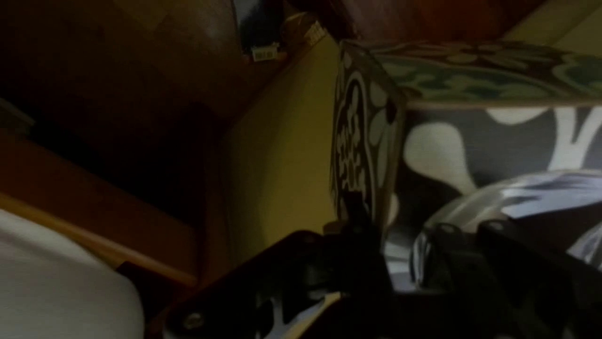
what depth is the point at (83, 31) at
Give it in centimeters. 72.4 centimeters
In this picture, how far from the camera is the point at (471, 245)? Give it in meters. 0.111 meters
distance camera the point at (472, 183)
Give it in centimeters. 11.5 centimeters
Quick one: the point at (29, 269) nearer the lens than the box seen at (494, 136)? No
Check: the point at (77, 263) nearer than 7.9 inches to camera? No
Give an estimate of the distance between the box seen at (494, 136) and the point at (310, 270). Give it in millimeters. 74 millimeters
